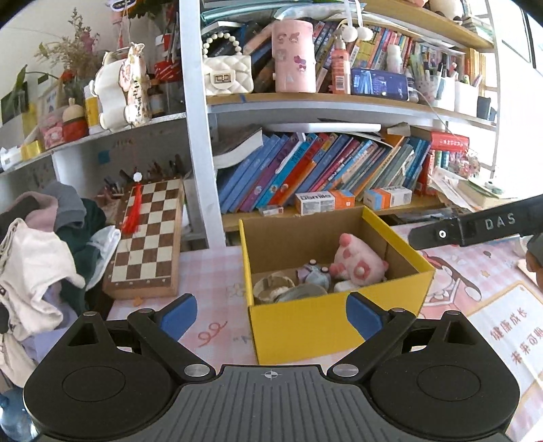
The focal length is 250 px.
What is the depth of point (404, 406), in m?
0.04
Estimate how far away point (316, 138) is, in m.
0.59
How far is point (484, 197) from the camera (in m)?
0.48
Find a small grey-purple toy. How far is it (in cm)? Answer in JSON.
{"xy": [316, 274], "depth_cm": 40.8}
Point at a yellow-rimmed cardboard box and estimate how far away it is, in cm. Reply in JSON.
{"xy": [326, 323], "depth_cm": 27.5}
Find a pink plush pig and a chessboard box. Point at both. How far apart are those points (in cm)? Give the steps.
Pink plush pig: at (356, 260), depth ~ 38.9 cm
Chessboard box: at (148, 238), depth ~ 44.9 cm
Difference across the image ~ 37.7 cm
Depth difference = 44.9 - 38.9 = 6.0 cm
Straight-line distance = sqrt(difference across the image**2 + depth difference**2) = sqrt(37.7**2 + 6.0**2) = 38.2 cm
